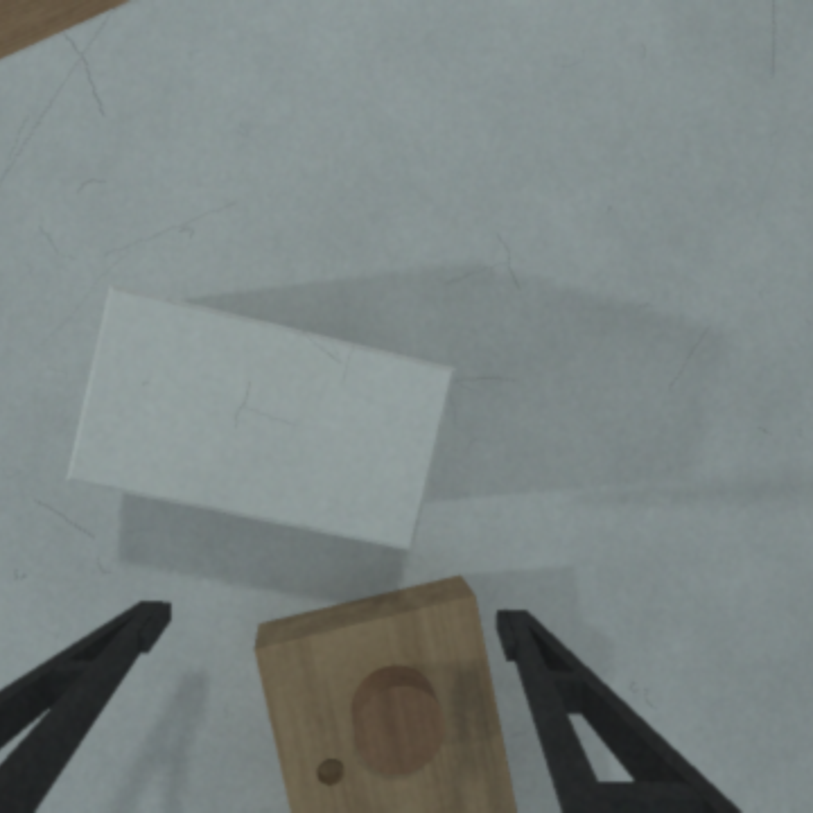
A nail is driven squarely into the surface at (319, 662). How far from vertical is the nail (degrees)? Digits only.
0
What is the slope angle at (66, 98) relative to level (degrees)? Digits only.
0
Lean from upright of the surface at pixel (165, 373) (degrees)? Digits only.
90
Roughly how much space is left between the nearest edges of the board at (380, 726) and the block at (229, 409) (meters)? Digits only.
0.026
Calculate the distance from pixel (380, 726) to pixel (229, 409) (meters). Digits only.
0.091
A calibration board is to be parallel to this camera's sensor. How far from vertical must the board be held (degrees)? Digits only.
81
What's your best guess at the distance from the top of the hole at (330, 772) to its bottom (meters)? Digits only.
0.005
